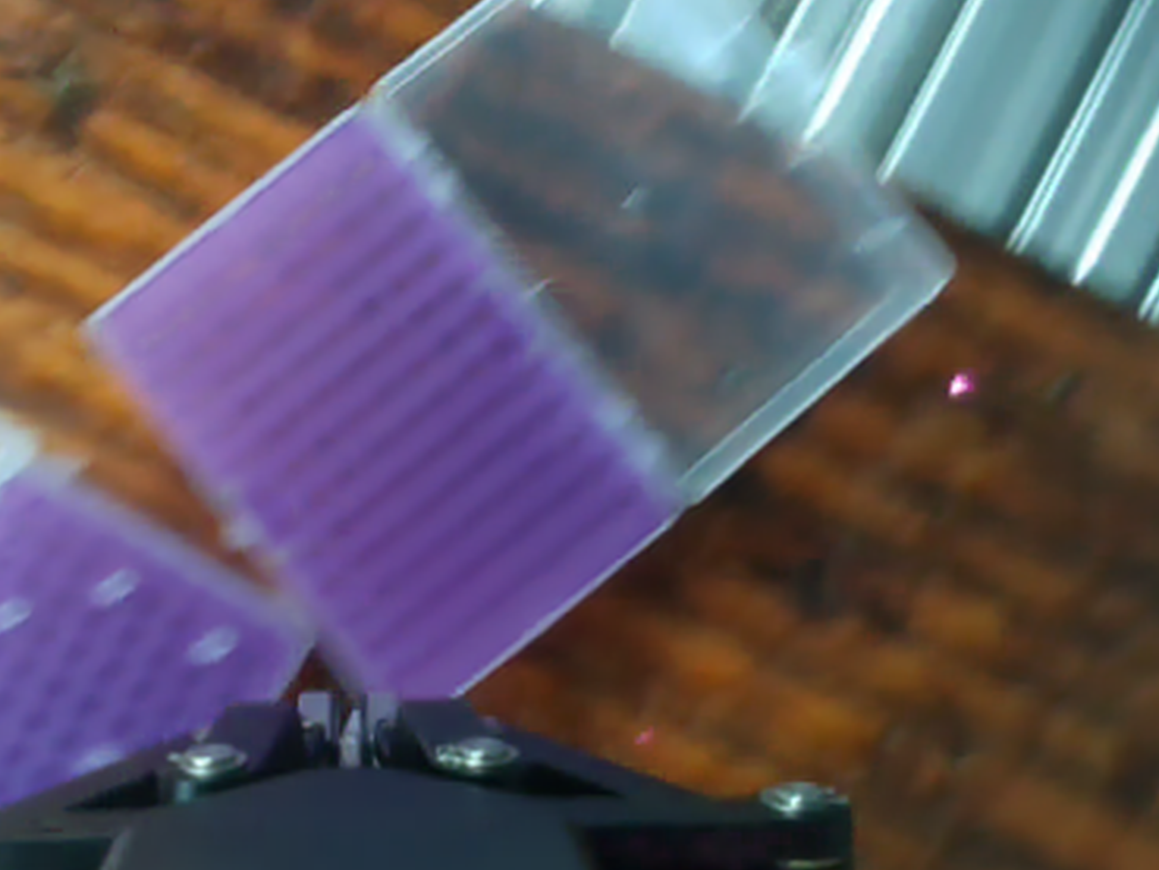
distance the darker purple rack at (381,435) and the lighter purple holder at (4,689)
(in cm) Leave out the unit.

10.5

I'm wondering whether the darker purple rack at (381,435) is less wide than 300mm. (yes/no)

yes

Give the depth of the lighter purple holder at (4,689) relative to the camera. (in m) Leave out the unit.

0.328

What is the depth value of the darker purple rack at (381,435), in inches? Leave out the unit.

12.9

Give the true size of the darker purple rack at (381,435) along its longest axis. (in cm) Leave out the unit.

17.4

